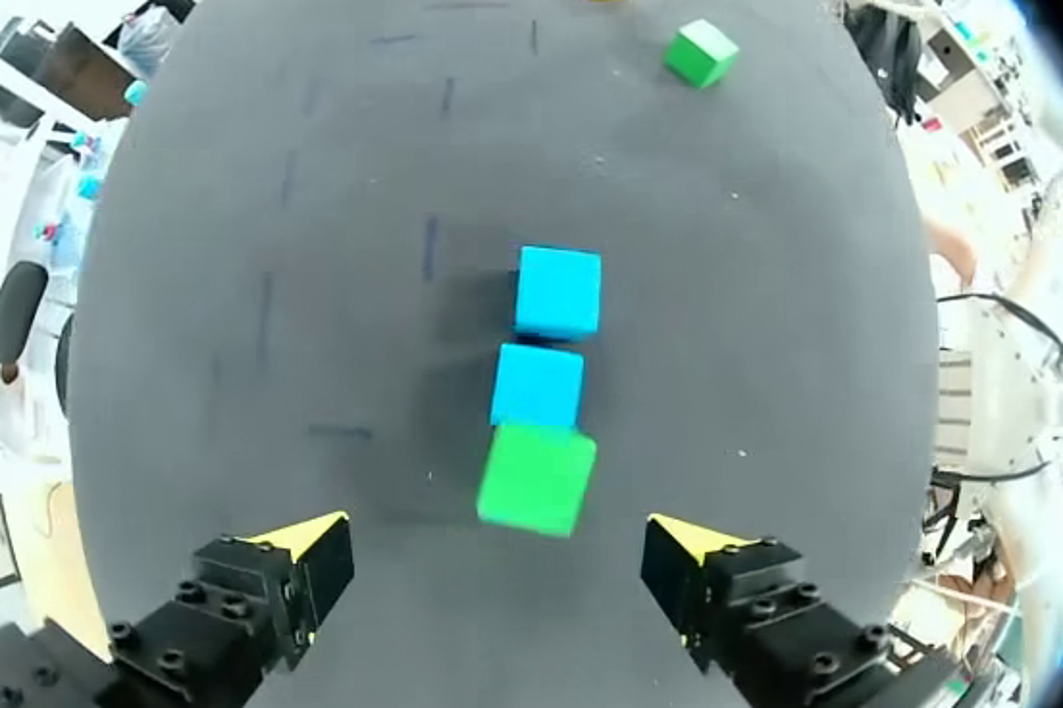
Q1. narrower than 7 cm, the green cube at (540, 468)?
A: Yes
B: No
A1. A: Yes

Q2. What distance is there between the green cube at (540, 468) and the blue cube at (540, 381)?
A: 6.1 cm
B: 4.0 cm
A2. B: 4.0 cm

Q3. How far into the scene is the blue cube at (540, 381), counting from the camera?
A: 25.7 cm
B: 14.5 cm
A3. B: 14.5 cm

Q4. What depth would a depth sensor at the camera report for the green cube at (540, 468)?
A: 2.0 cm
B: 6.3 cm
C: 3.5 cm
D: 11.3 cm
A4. D: 11.3 cm

